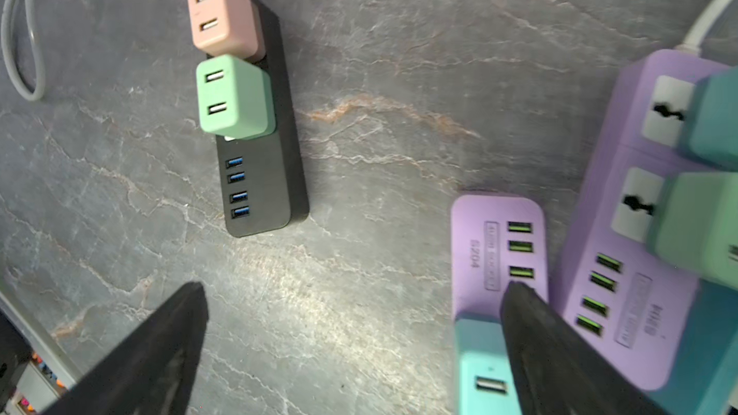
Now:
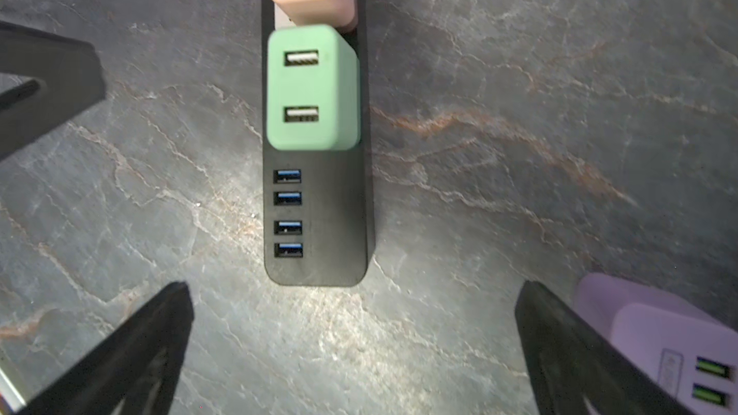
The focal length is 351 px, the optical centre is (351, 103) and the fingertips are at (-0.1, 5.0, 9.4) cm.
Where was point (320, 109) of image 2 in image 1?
[226, 103]
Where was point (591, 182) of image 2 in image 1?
[447, 128]
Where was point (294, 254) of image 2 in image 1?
[244, 215]
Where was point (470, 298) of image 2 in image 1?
[378, 229]
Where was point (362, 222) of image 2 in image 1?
[287, 182]
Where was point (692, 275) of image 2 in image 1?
[525, 177]
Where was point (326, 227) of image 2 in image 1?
[263, 191]
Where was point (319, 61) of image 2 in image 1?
[224, 76]
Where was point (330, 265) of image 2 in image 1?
[268, 216]
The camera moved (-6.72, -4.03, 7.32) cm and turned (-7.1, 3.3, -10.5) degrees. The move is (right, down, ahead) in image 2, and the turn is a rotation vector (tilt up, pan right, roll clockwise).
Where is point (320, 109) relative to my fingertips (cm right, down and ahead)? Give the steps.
In image 1: (226, 103)
Lens distortion: small
Corrected for the turn = (226, 103) rotated by (7.1, -3.3, 10.5) degrees = (207, 33)
Shift in x = 207 - 320 = -113 px
Pixels from centre = 207 - 351 = -144 px
Depth = (focal length × move right - pixels from centre × move ahead) / shift = (351 × (-6.72) - (-144) × 7.32) / (-113) = (-2358.72 - (-1054.08)) / (-113) = -1304.64 / (-113) = 11.5 cm
Right of the camera = (x - centre x) × depth / focal length = (320 - 351) × 11.5 / 351 = -1.0 cm
Down from the camera = (y - centre y) × depth / focal length = (109 - 103) × 11.5 / 351 = 0.2 cm
From the fingertips = (right, down, depth) - fingertips = (-1.0, 0.2, 11.5) - (-0.1, 5.0, 9.4) = (-0.9, -4.8, 2.1) cm
Between the fingers? no
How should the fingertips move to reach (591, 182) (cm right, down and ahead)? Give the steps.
In image 1: (447, 128)
Lens distortion: small
Corrected for the turn = (447, 128) rotated by (7.1, -3.3, 10.5) degrees = (423, 100)
Shift in x = 423 - 591 = -168 px
Pixels from centre = 423 - 351 = 72 px
Depth = (focal length × move right - pixels from centre × move ahead) / shift = (351 × (-6.72) - 72 × 7.32) / (-168) = (-2358.72 - 527.04) / (-168) = -2885.76 / (-168) = 17.2 cm
Right of the camera ≈ 11.8 cm
Down from the camera ≈ 3.7 cm
From the fingertips = (right, down, depth) - fingertips = (11.8, 3.7, 17.2) - (-0.1, 5.0, 9.4) = (11.9, -1.3, 7.8) cm
Between the fingers? no
